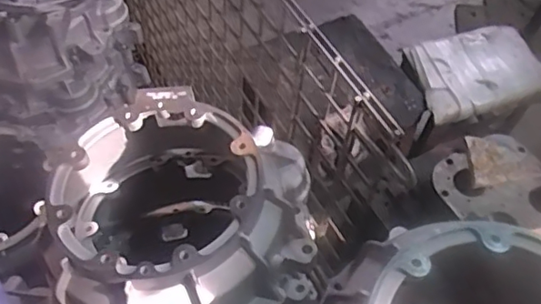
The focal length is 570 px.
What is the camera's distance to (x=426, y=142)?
1.487m

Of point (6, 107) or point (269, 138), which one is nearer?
point (269, 138)

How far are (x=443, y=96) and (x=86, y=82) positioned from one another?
2.691 ft

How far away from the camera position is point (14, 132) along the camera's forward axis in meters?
1.065

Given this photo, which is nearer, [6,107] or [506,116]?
[6,107]

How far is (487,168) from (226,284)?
0.706m

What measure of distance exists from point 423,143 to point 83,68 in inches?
33.52

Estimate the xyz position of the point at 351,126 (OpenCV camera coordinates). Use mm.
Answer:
(86, -28, 616)

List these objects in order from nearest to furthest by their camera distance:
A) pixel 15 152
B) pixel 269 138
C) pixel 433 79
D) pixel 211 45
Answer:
pixel 269 138, pixel 211 45, pixel 15 152, pixel 433 79

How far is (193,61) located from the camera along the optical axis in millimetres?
1150

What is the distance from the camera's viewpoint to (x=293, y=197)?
2.418ft

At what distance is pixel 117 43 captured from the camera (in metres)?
1.240

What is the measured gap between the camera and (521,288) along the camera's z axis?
0.643 m

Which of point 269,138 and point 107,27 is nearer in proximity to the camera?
point 269,138

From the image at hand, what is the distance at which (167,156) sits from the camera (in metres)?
0.836

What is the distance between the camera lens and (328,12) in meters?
1.938

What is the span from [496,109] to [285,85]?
918 mm

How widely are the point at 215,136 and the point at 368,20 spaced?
125.3cm

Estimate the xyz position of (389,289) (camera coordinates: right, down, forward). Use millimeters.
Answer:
(105, 122, 509)

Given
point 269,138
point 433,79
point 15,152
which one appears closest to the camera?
point 269,138

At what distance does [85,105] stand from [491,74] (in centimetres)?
97.6

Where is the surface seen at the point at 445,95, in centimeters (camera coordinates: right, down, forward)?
(41.7, -13.6, 138.3)

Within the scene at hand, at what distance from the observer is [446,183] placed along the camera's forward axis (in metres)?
1.121
